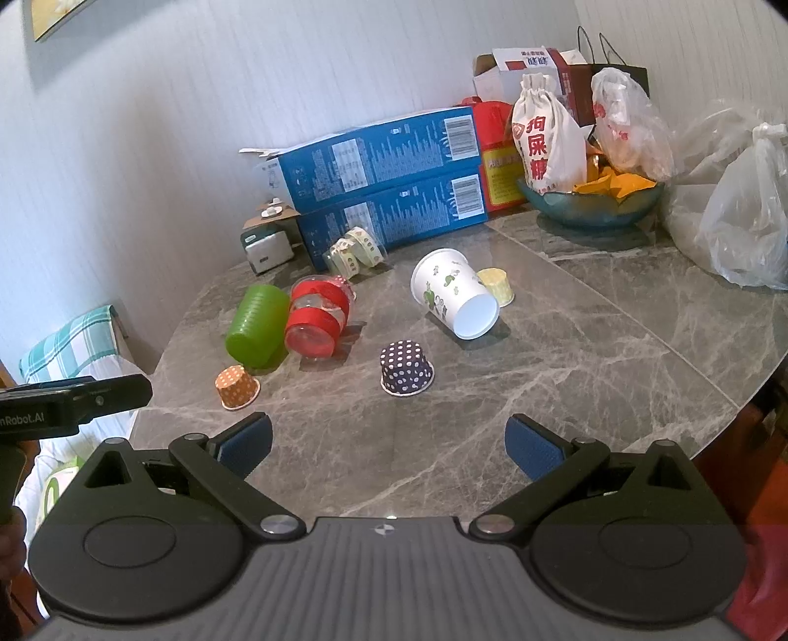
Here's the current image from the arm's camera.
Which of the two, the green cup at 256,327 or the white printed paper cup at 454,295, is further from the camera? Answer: The green cup
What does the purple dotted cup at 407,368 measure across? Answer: About 0.05 metres
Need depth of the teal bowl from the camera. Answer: About 0.41 metres
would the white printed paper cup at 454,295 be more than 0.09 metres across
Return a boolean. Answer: False
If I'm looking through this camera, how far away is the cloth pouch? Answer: About 0.43 metres
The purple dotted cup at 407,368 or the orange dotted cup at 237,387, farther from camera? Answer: The orange dotted cup
